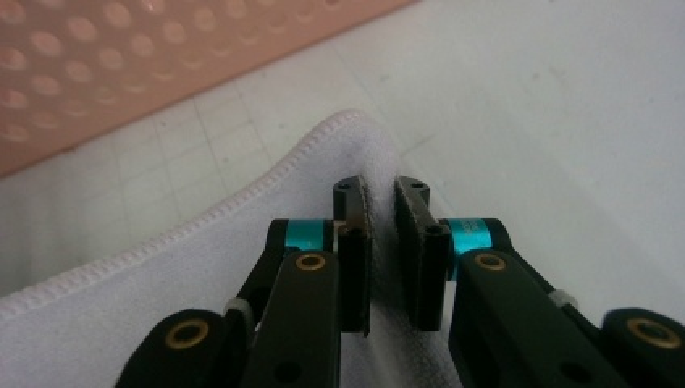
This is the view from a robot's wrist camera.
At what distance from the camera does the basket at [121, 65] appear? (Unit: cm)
about 15.9 cm
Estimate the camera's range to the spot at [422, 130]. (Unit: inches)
about 6.2 in
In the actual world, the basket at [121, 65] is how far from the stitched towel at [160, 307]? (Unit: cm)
about 11.1 cm
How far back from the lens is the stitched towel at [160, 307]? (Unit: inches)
about 5.0 in
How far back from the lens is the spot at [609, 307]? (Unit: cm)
about 11.5 cm
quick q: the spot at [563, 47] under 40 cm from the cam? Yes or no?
yes
